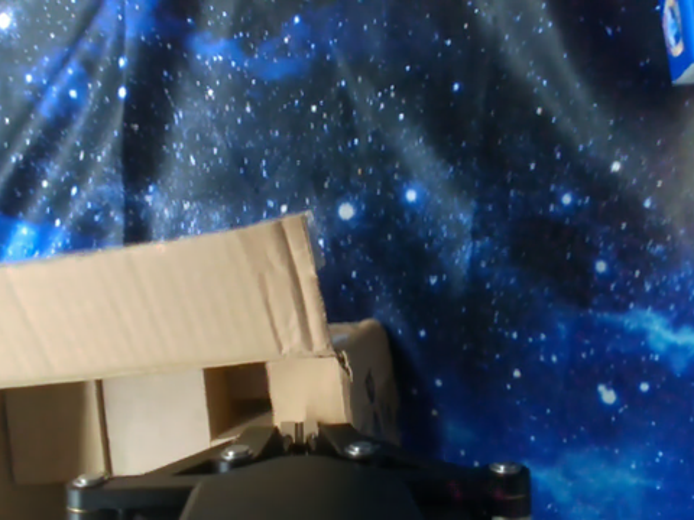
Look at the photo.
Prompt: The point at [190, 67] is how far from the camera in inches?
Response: Approximately 15.3 in.

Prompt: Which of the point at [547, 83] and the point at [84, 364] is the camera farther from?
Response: The point at [547, 83].

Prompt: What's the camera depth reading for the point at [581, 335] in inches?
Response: Approximately 14.1 in.

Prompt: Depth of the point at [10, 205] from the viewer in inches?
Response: Approximately 16.3 in.

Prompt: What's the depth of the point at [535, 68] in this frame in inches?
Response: Approximately 13.9 in.

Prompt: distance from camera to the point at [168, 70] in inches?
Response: Approximately 15.4 in.

